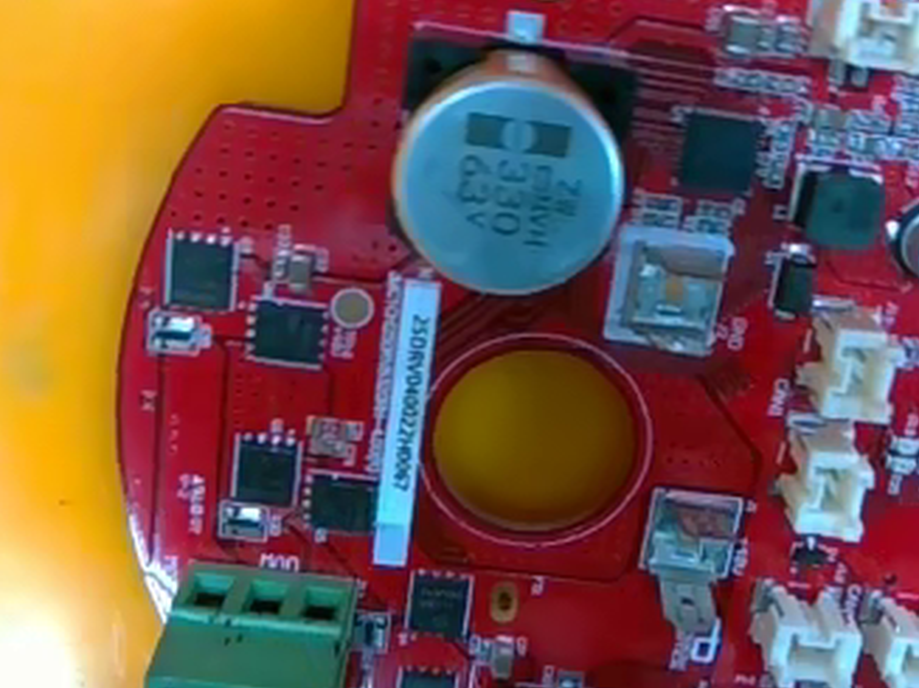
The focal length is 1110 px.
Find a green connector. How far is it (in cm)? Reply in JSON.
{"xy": [237, 655], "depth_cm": 9.3}
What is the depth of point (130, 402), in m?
0.097
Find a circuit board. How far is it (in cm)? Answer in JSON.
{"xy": [864, 425], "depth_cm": 10.0}
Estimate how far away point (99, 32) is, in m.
0.089
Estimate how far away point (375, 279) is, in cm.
9.5
